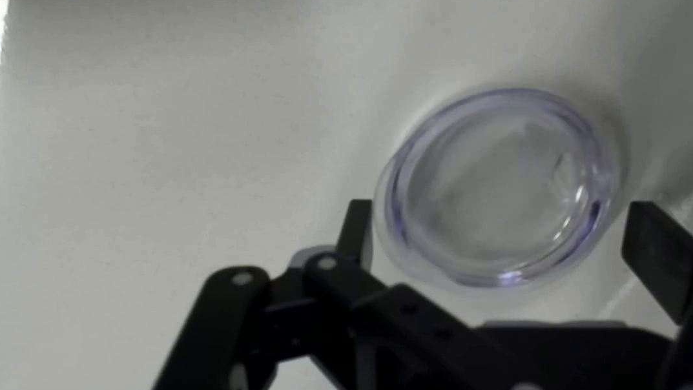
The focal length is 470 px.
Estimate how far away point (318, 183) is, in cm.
17.2
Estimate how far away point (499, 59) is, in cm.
15.5
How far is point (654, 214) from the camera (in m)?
0.144
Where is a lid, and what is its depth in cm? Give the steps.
Position in the image: (495, 188)
Opposite edges: (385, 239), (606, 140)
Apparent span = √((606 − 385)² + (239 − 140)²) = 242 px
True span ≈ 8.9 cm
Distance from the camera = focal length × true span ÷ apparent span = 470 × 8.9 ÷ 242 = 17.3 cm
